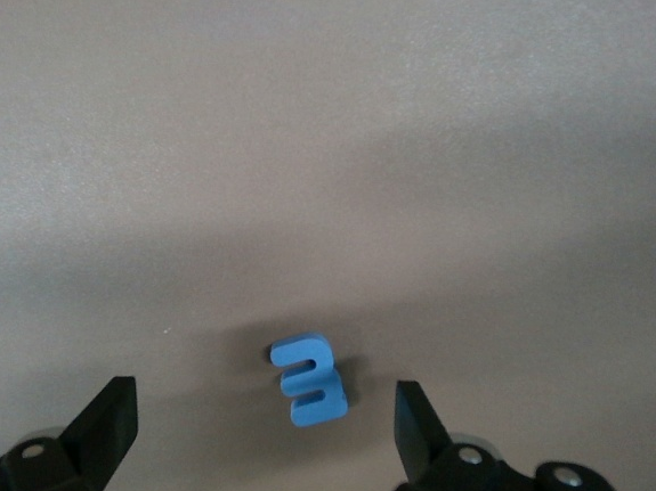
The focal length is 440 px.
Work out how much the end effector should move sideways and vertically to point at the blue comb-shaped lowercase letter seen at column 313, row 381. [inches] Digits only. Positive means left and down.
[-0.7, -0.1]
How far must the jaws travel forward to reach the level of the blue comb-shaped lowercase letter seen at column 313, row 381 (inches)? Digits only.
0.6
